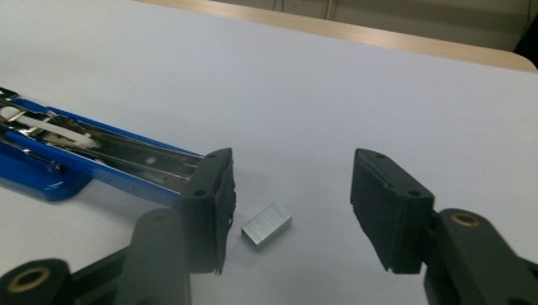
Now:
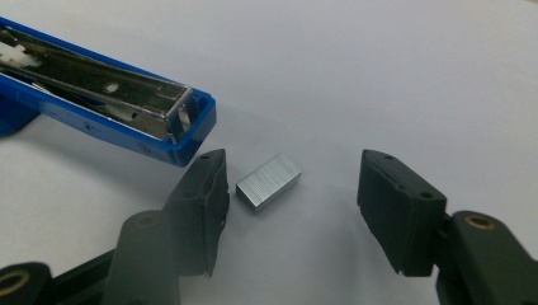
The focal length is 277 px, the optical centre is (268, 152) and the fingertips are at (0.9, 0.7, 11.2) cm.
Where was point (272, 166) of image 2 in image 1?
[269, 212]
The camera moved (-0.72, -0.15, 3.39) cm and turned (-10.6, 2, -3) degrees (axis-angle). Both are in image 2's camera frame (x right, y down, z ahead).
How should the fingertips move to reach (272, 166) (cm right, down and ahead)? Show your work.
In image 1: (269, 212)
Lens distortion: small
Corrected for the turn = (269, 212) rotated by (10.6, -2, 3) degrees = (258, 160)
Parallax in x = 258 - 272 = -14 px
Pixels from centre = 258 - 268 = -10 px
Depth = (focal length * move right - pixels from centre * move ahead) / parallax = (277 * (-0.72) - (-10) * 3.39) / (-14) = (-199.44 - (-33.9)) / (-14) = -165.54 / (-14) = 11.8 cm
Right of the camera = (x - centre x) * depth / focal length = (272 - 268) * 11.8 / 277 = 0.2 cm
Down from the camera = (y - centre y) * depth / focal length = (166 - 152) * 11.8 / 277 = 0.6 cm
From the fingertips = (right, down, depth) - fingertips = (0.2, 0.6, 11.8) - (0.9, 0.7, 11.2) = (-0.7, -0.1, 0.6) cm
Between the fingers? maybe
